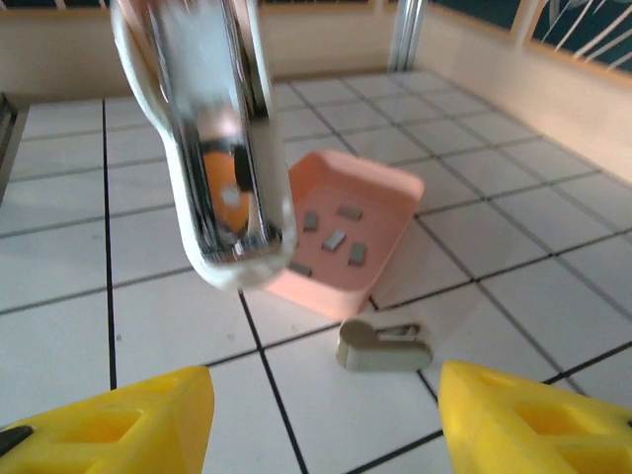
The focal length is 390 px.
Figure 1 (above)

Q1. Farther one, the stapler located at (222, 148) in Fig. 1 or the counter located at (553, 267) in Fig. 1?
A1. The counter is the more distant one.

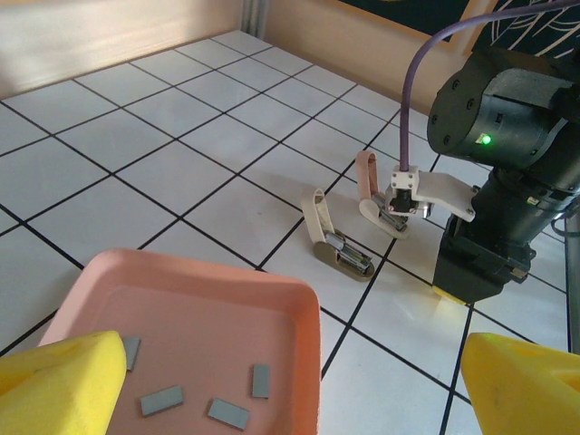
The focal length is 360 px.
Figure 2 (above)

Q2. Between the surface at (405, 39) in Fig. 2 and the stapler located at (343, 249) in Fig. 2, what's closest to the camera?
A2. It looks like the stapler located at (343, 249) in Fig. 2 is nearer.

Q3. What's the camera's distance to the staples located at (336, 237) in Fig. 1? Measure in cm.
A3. It's about 37.7 cm away.

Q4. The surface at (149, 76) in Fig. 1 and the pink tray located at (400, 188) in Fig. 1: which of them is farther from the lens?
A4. The pink tray located at (400, 188) in Fig. 1 is further away.

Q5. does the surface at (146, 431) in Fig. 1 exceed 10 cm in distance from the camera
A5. No

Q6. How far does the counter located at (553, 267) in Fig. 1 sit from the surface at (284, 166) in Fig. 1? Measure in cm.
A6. About 36.8 cm apart.

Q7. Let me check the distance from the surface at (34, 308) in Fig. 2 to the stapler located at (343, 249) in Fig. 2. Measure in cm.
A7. About 27.2 cm, straight-line.

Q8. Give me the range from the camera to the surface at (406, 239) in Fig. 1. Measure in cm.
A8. It's 38.9 cm away.

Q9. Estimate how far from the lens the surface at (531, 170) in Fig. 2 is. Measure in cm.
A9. About 25.1 cm.

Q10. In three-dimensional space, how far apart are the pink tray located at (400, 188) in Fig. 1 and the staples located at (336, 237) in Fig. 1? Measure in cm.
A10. About 9.0 cm, straight-line.

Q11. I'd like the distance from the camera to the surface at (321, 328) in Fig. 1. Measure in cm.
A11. Approximately 30.3 cm.

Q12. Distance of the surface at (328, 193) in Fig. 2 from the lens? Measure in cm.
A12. The surface at (328, 193) in Fig. 2 sits about 45.2 cm away.

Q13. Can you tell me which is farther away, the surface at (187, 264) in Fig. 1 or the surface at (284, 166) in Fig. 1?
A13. The surface at (187, 264) in Fig. 1 is more distant.

